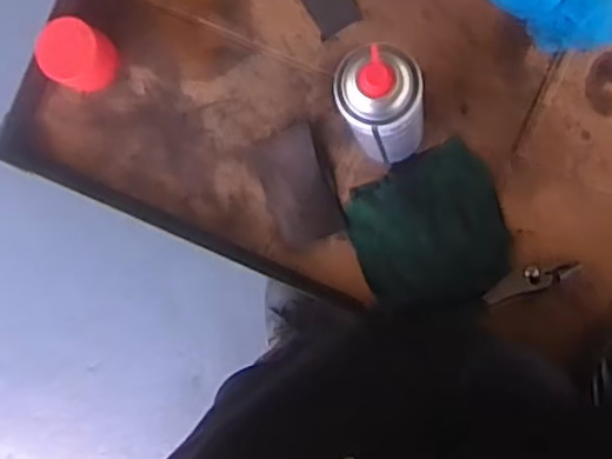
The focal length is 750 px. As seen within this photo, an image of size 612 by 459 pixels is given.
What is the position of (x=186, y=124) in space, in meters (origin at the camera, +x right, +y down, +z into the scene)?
(-0.124, -0.109, 0.785)

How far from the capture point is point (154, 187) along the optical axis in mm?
792

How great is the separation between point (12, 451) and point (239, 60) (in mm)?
1246

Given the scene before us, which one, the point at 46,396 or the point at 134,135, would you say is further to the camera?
the point at 46,396

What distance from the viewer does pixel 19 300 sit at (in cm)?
176.4

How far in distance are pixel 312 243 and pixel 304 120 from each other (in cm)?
12.3

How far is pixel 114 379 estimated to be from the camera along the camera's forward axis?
1650mm

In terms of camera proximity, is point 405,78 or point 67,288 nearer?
point 405,78

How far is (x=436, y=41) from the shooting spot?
2.419 feet

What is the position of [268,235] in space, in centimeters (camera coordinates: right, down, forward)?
(-3.7, 0.7, 76.6)

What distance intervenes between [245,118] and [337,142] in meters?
0.098

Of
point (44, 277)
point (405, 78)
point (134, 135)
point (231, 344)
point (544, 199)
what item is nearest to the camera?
point (405, 78)

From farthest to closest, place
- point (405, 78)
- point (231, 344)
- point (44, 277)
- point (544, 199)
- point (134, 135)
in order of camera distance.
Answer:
1. point (44, 277)
2. point (231, 344)
3. point (134, 135)
4. point (544, 199)
5. point (405, 78)

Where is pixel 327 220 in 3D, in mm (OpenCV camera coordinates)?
(22, -9, 750)

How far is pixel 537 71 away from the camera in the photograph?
2.375 ft

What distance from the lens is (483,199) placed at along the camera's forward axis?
0.728 metres

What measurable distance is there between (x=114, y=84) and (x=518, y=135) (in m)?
0.415

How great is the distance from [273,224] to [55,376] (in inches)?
43.83

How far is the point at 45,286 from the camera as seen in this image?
1.759 metres

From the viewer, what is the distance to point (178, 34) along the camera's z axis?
0.786m

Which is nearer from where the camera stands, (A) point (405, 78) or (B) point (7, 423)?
(A) point (405, 78)

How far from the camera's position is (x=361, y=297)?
741mm

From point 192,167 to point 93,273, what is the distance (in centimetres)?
102.9
